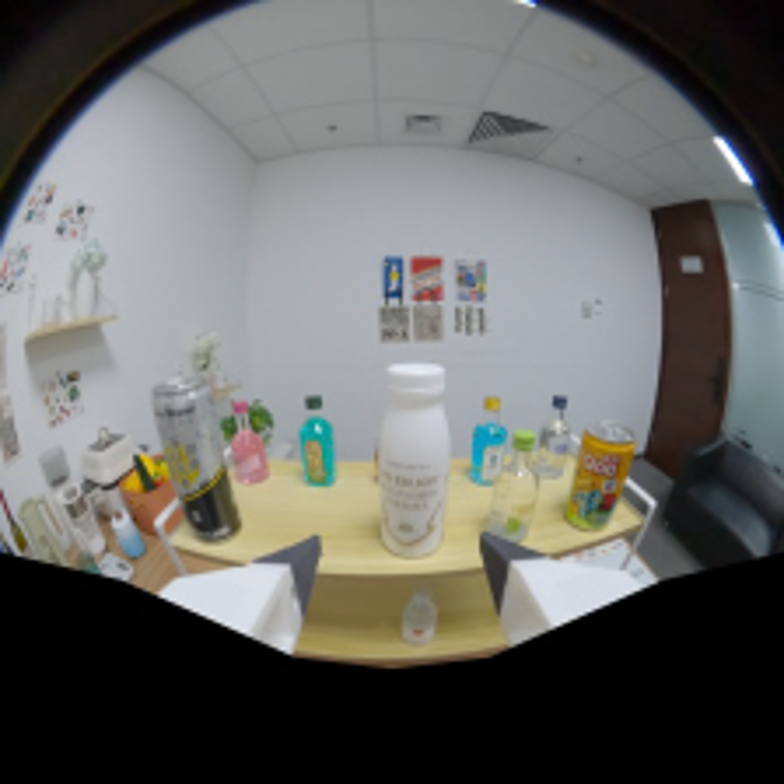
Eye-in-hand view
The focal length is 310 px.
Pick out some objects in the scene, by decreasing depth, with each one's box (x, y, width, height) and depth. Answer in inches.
- green potted plant: [220, 399, 53, 45], 55.8 in
- pink glass bottle: [231, 399, 39, 84], 12.7 in
- blue glass bottle: [301, 396, 35, 90], 12.5 in
- blue glass bottle: [469, 396, 39, 90], 12.4 in
- small clear plastic bottle: [536, 396, 34, 84], 12.4 in
- white bottle: [402, 588, 36, 56], 10.1 in
- small clear plastic bottle: [486, 430, 53, 112], 8.6 in
- clear bottle green cap: [511, 430, 25, 22], 8.5 in
- yellow beverage can: [564, 420, 70, 112], 8.0 in
- white bottle: [378, 364, 74, 192], 7.8 in
- black and silver can: [154, 378, 88, 161], 7.4 in

